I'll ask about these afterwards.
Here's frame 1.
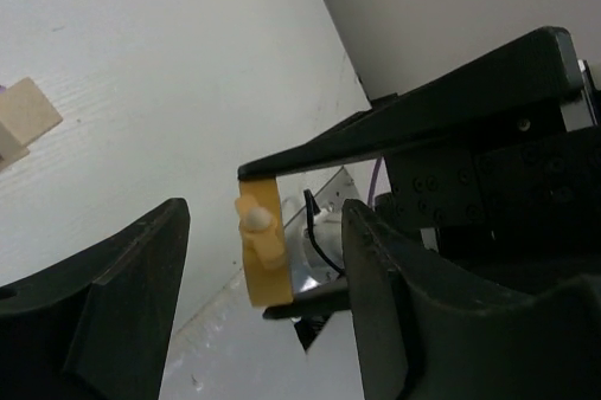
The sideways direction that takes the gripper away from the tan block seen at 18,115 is right.
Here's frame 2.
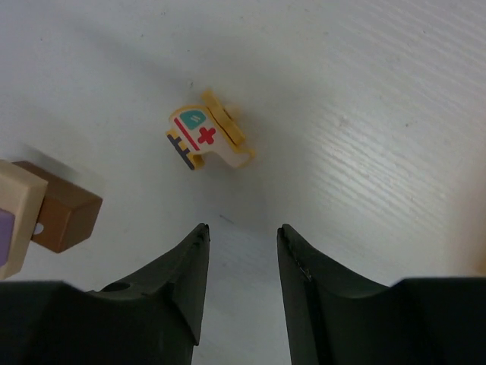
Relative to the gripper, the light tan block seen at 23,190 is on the left.
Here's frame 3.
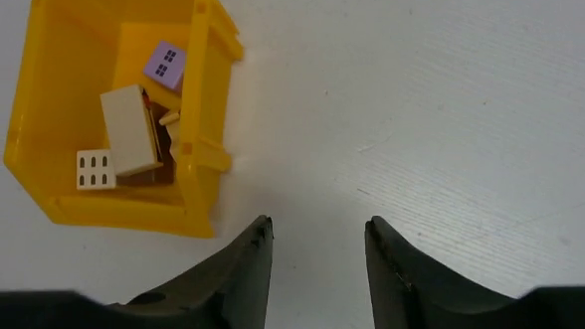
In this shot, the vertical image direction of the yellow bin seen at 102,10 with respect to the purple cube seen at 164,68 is up.
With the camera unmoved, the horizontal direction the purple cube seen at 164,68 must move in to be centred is right.
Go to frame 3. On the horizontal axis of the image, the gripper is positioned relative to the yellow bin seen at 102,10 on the right.
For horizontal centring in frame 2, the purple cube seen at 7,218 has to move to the right.
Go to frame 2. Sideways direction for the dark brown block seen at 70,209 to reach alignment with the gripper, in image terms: right.
